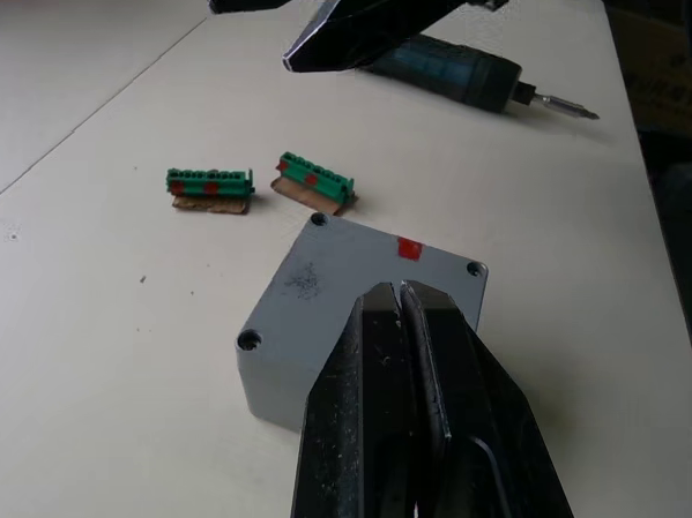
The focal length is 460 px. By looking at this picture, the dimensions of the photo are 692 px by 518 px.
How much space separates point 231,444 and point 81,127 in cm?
23.8

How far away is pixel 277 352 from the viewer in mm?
150

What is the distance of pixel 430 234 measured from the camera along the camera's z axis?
27.0 centimetres

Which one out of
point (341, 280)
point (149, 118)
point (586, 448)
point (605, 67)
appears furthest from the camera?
point (605, 67)

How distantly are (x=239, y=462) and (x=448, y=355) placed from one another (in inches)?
5.65

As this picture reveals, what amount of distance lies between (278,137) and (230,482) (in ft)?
0.72

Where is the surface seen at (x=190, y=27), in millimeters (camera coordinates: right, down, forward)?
(-138, -205, 400)

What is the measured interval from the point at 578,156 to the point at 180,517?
33.5 centimetres

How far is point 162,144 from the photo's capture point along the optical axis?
29.7cm

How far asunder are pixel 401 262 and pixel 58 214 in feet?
0.65

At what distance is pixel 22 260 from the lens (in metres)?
0.23

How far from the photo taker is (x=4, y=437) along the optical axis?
0.18 meters

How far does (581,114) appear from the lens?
345mm

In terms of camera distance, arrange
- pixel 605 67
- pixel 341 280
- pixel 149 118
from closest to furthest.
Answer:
pixel 341 280
pixel 149 118
pixel 605 67

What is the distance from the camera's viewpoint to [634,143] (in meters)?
0.35

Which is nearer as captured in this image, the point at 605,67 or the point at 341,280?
the point at 341,280

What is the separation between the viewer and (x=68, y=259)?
0.768ft

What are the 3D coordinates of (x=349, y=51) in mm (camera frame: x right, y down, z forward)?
(1, -64, 140)

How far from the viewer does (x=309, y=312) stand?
16.0 cm

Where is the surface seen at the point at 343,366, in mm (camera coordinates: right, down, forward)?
(0, 16, 69)

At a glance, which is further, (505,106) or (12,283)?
(505,106)

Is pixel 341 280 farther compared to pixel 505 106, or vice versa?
pixel 505 106

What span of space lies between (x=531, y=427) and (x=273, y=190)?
0.784ft
